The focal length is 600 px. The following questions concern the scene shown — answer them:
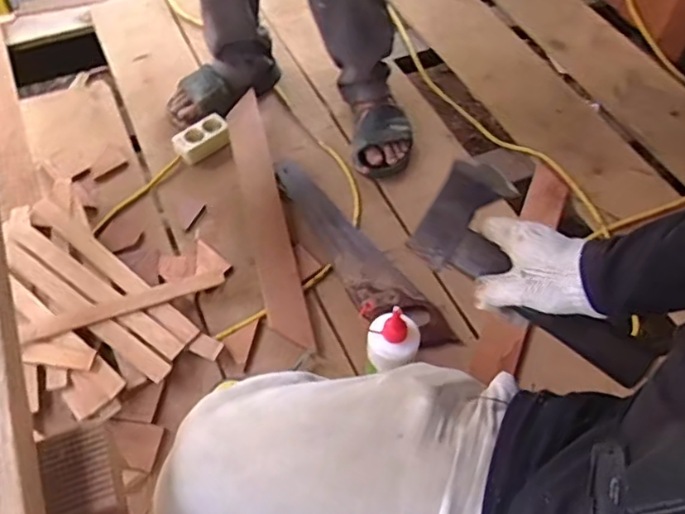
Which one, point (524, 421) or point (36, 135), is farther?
point (36, 135)

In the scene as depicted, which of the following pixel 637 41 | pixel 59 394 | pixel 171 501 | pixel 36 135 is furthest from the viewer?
pixel 637 41

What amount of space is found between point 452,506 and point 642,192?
2.919 ft

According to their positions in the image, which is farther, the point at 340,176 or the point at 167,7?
the point at 167,7

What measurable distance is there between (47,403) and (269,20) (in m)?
0.98

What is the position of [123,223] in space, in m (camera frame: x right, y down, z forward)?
(-0.398, -0.060, 1.085)

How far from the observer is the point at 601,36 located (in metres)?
1.36

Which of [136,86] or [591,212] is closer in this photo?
[591,212]

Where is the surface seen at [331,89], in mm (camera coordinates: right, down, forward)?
(-23, -349, 1248)

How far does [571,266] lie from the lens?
1.750 ft

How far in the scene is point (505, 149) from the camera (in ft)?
3.89

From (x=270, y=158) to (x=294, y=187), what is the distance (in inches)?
3.24

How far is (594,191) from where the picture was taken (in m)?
1.14

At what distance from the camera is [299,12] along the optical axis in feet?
4.51

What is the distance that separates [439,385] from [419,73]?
1.00 metres

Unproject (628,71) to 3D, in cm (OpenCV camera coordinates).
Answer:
(61.6, -40.0, 128.8)

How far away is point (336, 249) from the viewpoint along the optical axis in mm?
1027

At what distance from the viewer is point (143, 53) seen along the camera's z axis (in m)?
1.32

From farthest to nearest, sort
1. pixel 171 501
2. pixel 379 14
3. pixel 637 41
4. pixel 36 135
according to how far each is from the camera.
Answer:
pixel 637 41
pixel 36 135
pixel 379 14
pixel 171 501

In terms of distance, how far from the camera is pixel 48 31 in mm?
1395

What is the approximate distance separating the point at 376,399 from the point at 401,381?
0.097 ft

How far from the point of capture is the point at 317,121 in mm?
1226

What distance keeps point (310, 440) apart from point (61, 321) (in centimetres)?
61.5
